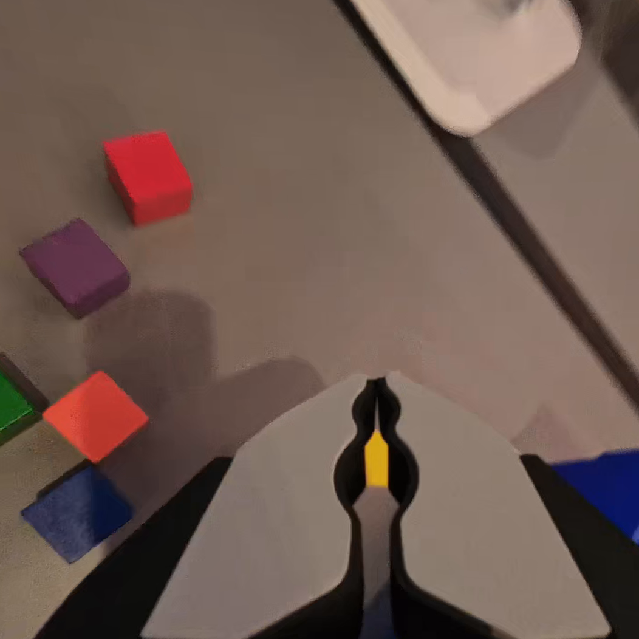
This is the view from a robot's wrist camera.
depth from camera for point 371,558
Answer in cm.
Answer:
about 22.5 cm
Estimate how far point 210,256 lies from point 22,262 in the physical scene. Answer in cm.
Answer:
about 7.3 cm
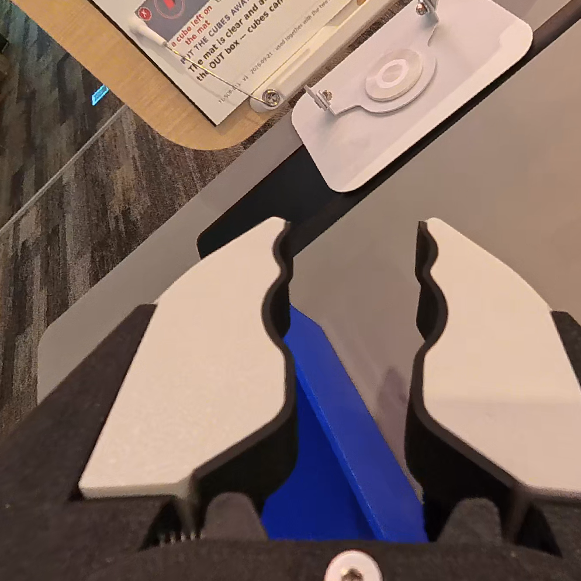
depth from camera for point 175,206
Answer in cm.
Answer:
about 200.6 cm
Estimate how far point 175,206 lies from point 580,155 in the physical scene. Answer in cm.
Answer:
about 184.4 cm
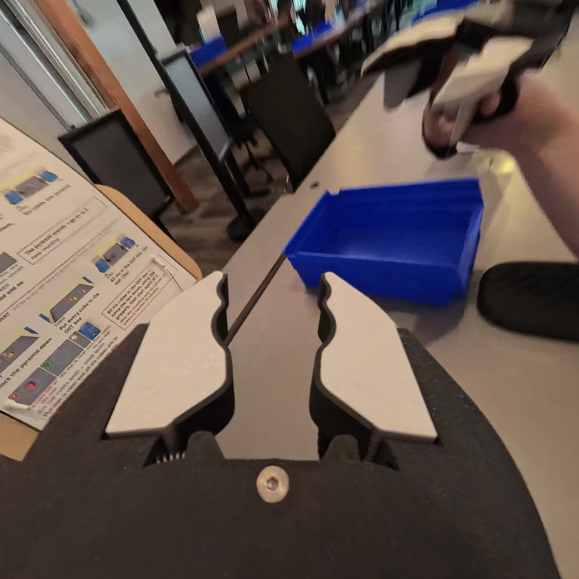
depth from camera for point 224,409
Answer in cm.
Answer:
about 7.2 cm
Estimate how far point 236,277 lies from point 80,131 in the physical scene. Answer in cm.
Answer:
about 57.6 cm
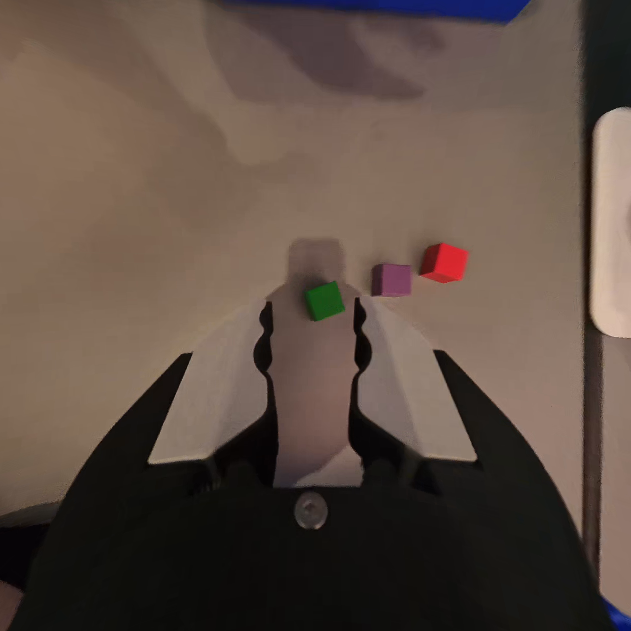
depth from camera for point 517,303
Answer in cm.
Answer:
about 26.5 cm
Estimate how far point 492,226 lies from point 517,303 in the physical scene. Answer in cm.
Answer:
about 7.7 cm
